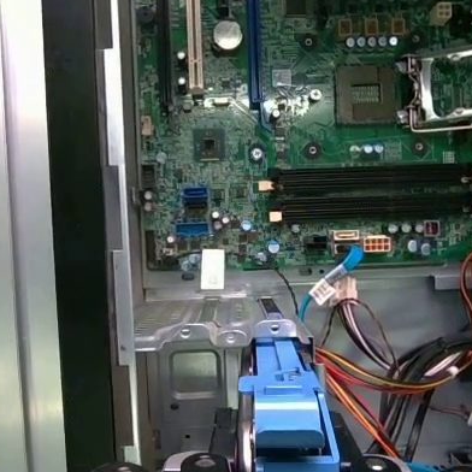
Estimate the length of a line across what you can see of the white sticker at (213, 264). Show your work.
Physical span ≈ 2.3 cm
Opposite edges: (213, 249), (213, 289)
Span in the image = 289 - 249 = 40 px
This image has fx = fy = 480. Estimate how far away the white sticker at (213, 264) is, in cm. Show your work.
Distance from the camera = focal length * physical span / span in the image = 480 * 2.3 / 40 = 27.6 cm
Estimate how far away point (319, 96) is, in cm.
32.9
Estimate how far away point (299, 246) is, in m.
0.332
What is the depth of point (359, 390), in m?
0.308
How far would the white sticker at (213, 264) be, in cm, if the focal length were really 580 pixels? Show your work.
Distance from the camera = focal length * physical span / span in the image = 580 * 2.3 / 40 = 33.4 cm
